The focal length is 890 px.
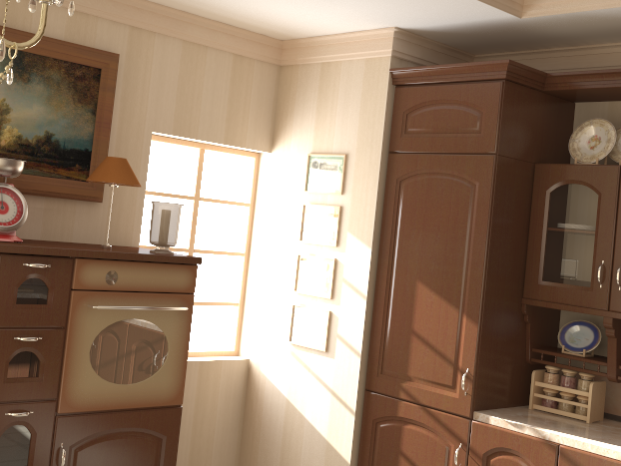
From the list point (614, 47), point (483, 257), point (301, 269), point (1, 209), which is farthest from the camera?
point (301, 269)

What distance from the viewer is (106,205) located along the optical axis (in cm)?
405

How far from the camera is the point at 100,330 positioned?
352cm

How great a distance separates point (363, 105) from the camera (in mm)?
4260

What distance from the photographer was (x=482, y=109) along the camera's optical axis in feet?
12.5

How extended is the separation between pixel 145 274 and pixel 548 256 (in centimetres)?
173

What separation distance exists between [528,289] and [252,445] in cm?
169

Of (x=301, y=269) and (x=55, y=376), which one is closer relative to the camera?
(x=55, y=376)

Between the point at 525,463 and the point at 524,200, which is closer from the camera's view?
the point at 525,463

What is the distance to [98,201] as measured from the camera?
157 inches

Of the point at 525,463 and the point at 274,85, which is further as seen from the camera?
the point at 274,85

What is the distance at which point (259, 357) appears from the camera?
4.67 m

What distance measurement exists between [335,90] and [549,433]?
1.91 metres

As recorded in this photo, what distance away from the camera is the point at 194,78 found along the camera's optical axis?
433 cm

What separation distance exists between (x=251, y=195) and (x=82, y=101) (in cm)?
118

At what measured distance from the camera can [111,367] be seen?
358cm

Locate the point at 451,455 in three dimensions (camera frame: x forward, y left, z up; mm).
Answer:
(3815, -595, -937)

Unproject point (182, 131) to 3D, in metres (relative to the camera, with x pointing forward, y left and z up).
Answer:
(4.31, 0.63, 0.50)

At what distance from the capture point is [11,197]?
342 cm

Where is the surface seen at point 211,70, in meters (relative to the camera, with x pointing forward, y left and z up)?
(4.40, 0.50, 0.82)

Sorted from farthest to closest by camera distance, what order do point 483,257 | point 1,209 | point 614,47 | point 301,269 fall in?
point 301,269 > point 614,47 > point 483,257 > point 1,209

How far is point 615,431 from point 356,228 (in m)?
1.43

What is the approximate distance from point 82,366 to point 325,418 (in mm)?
1317
